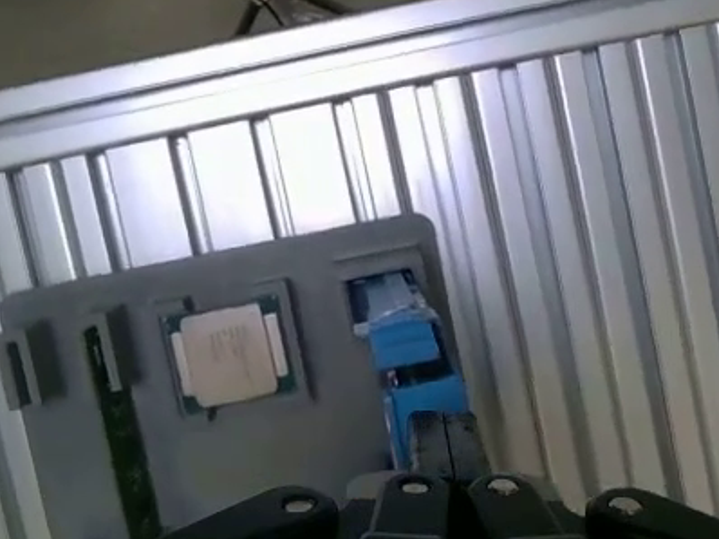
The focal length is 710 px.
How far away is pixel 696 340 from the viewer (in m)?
0.337

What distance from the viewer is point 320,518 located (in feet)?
0.337

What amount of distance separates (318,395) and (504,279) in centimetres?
10.3

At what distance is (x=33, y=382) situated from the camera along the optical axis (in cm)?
31.3

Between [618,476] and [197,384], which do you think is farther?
[618,476]

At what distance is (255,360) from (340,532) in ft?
0.721

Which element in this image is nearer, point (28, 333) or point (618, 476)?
point (28, 333)

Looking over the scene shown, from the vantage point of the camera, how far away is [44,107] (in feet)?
1.080

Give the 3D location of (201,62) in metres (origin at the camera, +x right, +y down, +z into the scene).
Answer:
(-0.073, -0.096, 0.326)

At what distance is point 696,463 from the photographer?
34.4 cm

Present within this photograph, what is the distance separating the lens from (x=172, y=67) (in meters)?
0.326

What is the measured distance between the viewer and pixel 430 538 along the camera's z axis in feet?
0.306

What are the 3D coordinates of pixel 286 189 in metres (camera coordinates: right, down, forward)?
(-0.034, -0.038, 0.334)

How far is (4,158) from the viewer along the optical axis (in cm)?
33.3

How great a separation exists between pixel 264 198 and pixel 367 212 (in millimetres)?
49

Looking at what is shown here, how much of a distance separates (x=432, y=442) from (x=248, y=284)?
0.671 ft

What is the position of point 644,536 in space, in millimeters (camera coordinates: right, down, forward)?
(39, 37, 99)

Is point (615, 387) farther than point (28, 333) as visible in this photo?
Yes

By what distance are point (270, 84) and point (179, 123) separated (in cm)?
4.6

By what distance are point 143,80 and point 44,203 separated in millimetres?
74

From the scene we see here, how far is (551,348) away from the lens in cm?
33.9
